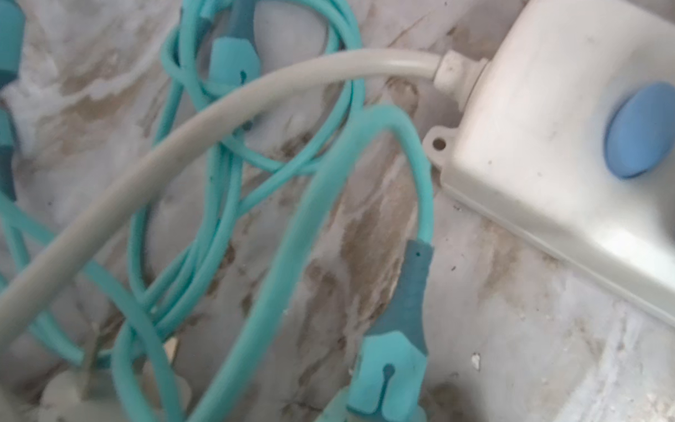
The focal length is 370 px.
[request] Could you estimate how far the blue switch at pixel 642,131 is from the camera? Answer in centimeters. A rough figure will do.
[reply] ~7 cm.
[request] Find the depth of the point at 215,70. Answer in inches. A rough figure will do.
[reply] ~5 in.
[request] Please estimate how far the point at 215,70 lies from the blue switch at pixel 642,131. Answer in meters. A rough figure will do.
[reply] ~0.11 m.
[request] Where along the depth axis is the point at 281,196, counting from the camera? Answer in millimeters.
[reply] ~119 mm.
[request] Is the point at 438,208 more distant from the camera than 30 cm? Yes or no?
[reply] No.
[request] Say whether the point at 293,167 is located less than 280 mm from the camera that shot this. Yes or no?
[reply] Yes.
